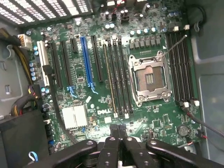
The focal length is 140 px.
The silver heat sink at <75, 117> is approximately 2 inches in width.
